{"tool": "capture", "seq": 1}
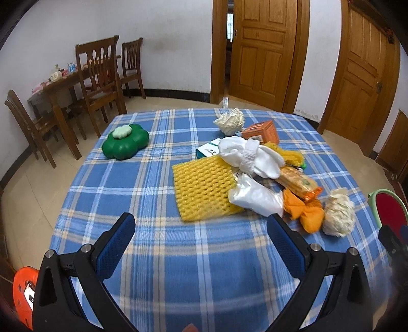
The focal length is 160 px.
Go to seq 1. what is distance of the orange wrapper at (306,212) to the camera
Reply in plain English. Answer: In camera coordinates, the orange wrapper at (306,212) has a depth of 0.159 m.
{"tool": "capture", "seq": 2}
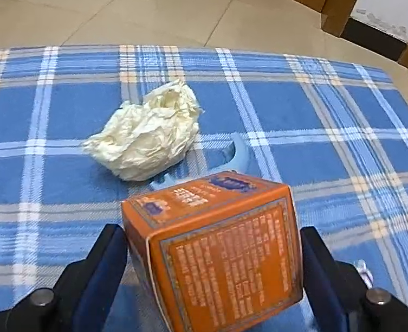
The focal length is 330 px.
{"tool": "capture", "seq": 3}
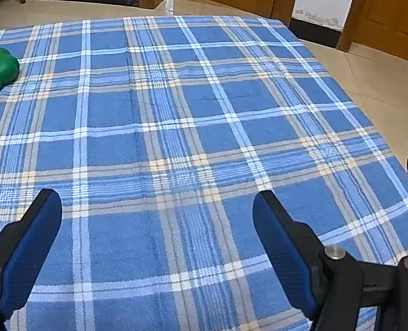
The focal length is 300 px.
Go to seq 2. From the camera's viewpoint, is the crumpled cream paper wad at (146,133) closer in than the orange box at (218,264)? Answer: no
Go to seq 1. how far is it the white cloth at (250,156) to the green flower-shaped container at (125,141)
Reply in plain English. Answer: In the real scene, the white cloth at (250,156) and the green flower-shaped container at (125,141) are separated by 0.207 m, point to point.
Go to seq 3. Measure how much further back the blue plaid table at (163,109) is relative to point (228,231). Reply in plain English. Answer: From the camera, the blue plaid table at (163,109) is more distant than point (228,231) by 0.075 m.
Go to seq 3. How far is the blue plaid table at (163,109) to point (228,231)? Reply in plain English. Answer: The Euclidean distance from the blue plaid table at (163,109) to point (228,231) measures 0.144 m.
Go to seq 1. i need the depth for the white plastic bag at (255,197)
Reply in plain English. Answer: The depth of the white plastic bag at (255,197) is 0.160 m.
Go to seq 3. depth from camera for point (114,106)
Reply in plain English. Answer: Along the camera's viewing axis, point (114,106) is 0.290 m out.
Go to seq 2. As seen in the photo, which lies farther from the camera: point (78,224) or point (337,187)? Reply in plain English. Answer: Of point (78,224) and point (337,187), the one with the larger depth is point (337,187).
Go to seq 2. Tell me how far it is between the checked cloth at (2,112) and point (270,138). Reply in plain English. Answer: From the checked cloth at (2,112) to point (270,138) it is 0.197 m.
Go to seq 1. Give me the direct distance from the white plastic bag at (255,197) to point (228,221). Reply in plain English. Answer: The real-world distance between the white plastic bag at (255,197) and point (228,221) is approximately 0.046 m.
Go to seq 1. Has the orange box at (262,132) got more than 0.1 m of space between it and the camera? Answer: yes
